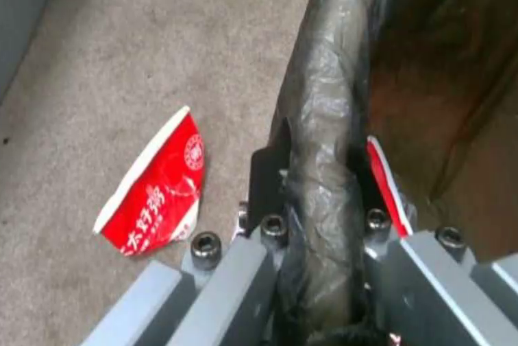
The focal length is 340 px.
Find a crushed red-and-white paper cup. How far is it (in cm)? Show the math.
Location: (151, 212)
Edges: (132, 164), (197, 210)
Span in pixels = sqrt((197 - 132)^2 + (210 - 164)^2) = 80 px
True span: about 10.0 cm
Depth = focal length * true span / span in pixels = 340 * 10.0 / 80 = 42.5 cm
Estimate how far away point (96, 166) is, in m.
0.52
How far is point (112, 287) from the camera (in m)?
0.43
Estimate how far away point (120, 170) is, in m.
0.51
